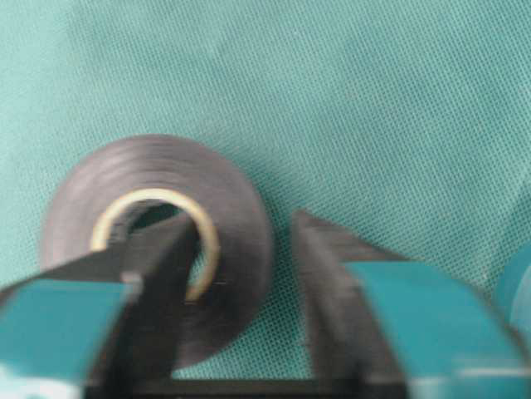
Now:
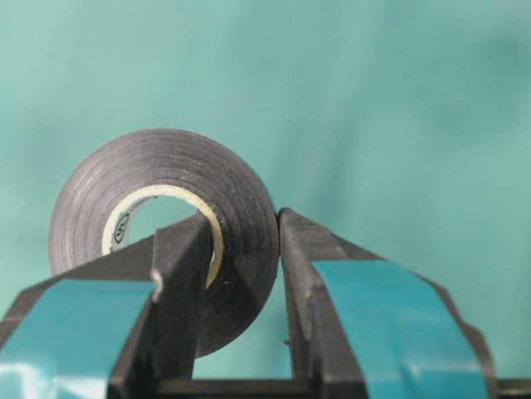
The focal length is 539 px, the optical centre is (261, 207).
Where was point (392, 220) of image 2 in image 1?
out of view
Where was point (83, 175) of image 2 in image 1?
moved
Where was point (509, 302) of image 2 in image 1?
out of view
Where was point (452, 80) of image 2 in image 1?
out of view
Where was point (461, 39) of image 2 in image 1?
out of view
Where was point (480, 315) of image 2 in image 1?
out of view
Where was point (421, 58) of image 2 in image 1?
out of view
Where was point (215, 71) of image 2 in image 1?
out of view
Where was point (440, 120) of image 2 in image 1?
out of view
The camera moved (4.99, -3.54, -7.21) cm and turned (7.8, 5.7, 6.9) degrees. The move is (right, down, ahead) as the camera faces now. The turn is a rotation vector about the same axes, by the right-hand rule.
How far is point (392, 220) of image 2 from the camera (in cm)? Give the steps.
Match in image 1: out of view, so can't triangulate
Depth by eye ≈ 26.0 cm
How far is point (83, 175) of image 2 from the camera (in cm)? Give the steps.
Match in image 1: it moved, so can't triangulate
Depth by eye ≈ 15.4 cm
